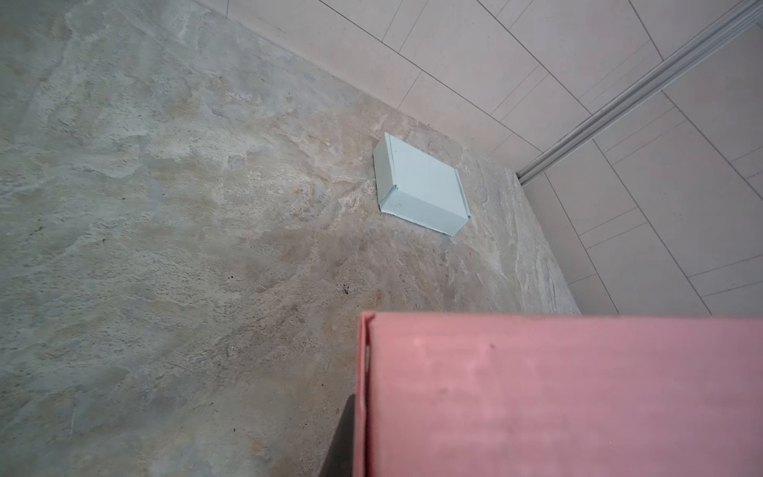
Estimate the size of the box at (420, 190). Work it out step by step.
Physical size: about 17.1 cm
Edges: (374, 166), (470, 217)
Apparent size = sqrt((470 - 374)^2 + (217 - 166)^2) = 109 px
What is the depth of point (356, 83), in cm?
52.2
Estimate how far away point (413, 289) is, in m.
0.352
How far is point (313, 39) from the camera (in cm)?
45.6
